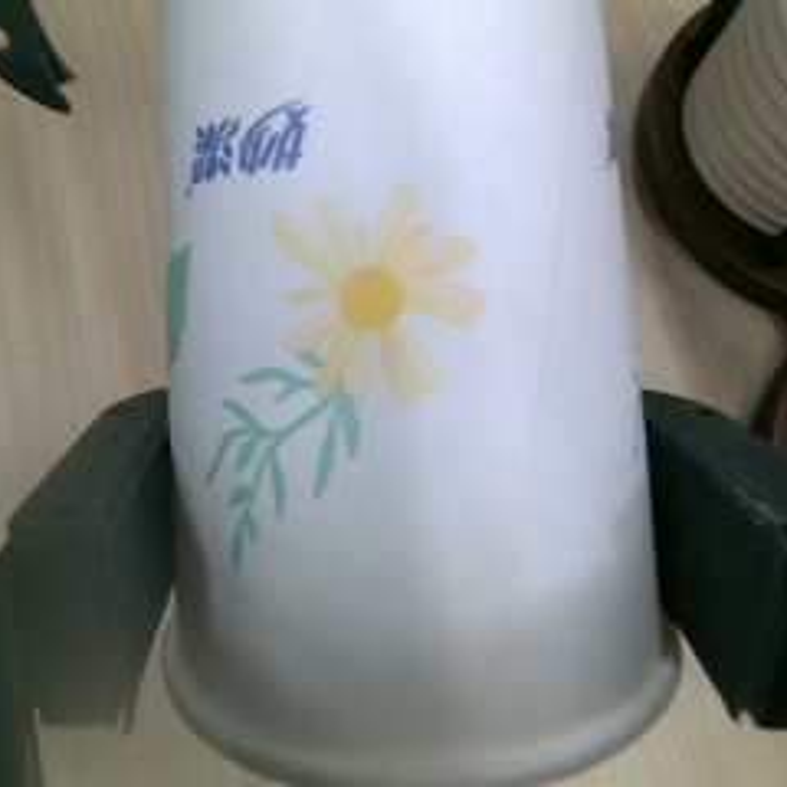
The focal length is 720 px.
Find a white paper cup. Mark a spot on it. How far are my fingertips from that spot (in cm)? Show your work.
Where the fingertips would meet: pixel (395, 434), depth ~ 11.2 cm
White paper cup: pixel (421, 641), depth ~ 5.8 cm
Forward = object depth - fingertip depth = 5.8 - 11.2 = -5.4 cm
Right of the fingertips ~ -0.2 cm
Down from the fingertips ~ 1.4 cm
Total distance = sqrt(forward**2 + right**2 + down**2) = sqrt((-5.4)**2 + (-0.2)**2 + 1.4**2) = 5.6 cm
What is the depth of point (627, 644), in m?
0.06
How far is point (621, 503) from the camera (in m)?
0.06
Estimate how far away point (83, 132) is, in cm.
20.7
